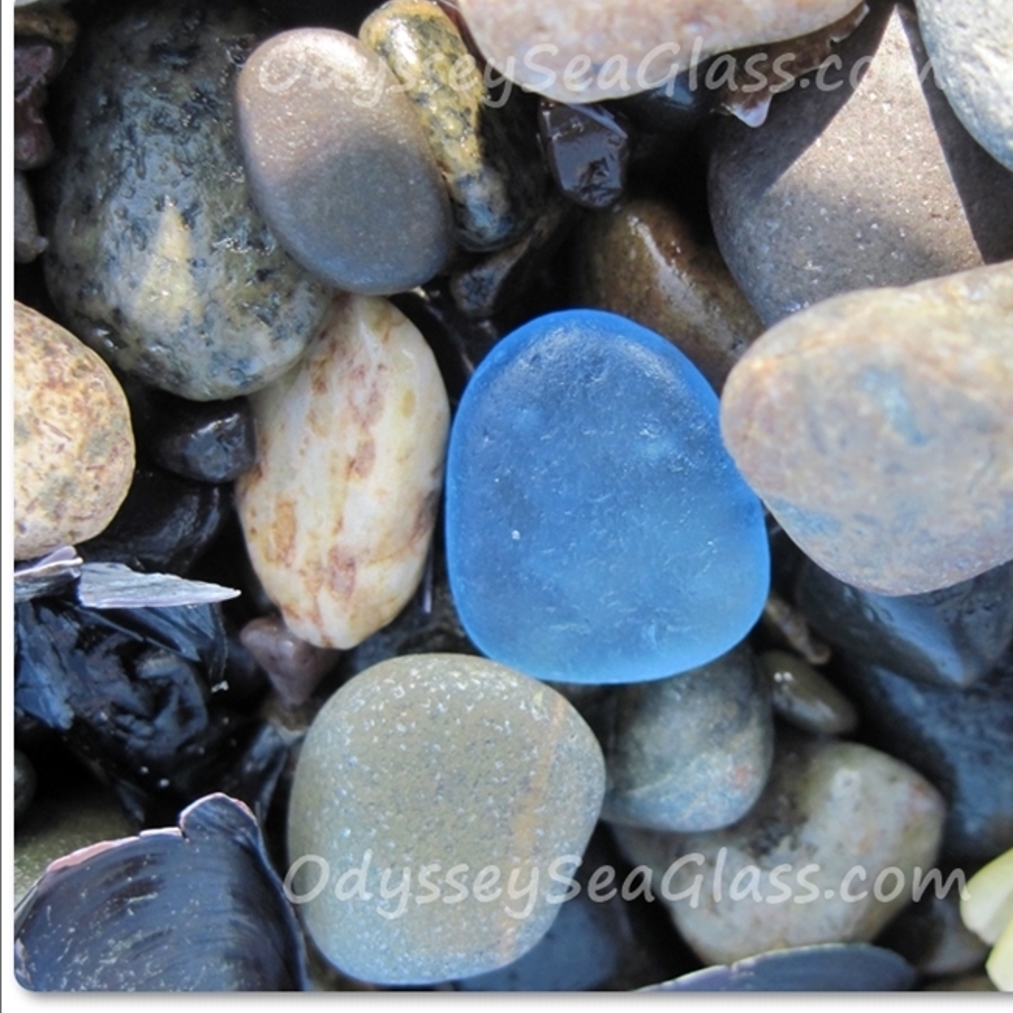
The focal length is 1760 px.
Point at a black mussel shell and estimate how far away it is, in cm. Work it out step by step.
Pixel: (164, 912)
Opposite edges: (14, 931), (285, 900)
Apparent size = sqrt((285 - 14)^2 + (931 - 900)^2) = 273 px
Actual size: about 1.6 cm
Distance from the camera = focal length * actual size / apparent size = 1760 * 1.6 / 273 = 10.3 cm
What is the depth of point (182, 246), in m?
0.10
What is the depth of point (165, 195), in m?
0.10
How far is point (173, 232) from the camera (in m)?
0.10
